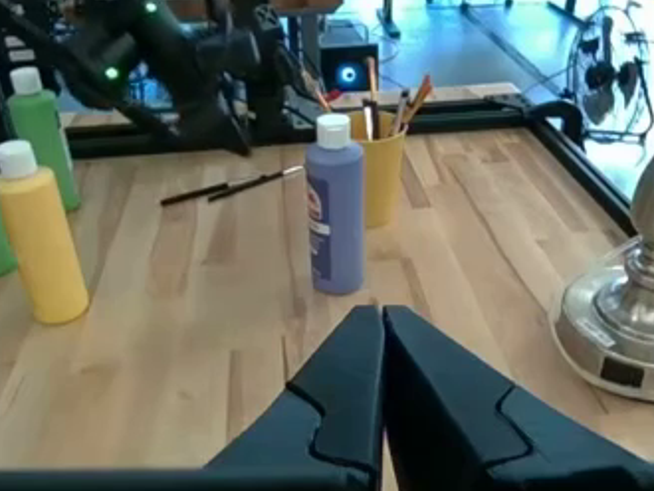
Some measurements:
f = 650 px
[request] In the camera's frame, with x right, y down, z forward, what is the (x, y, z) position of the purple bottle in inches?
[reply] (0.0, -2.4, 20.8)
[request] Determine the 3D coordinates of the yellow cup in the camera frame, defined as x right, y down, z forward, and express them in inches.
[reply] (2.1, -3.2, 25.2)
